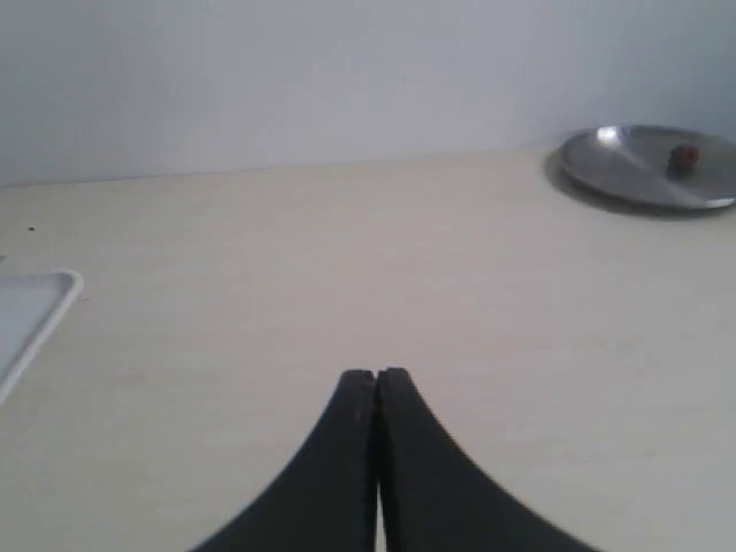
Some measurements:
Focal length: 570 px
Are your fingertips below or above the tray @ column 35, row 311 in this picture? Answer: Below
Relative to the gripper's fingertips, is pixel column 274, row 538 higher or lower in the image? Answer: Lower
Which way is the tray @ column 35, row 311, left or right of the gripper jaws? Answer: Left
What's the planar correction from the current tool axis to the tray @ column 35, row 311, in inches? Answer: Left 10.1in; down 4.9in
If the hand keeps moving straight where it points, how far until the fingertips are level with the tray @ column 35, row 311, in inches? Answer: About 12.1in
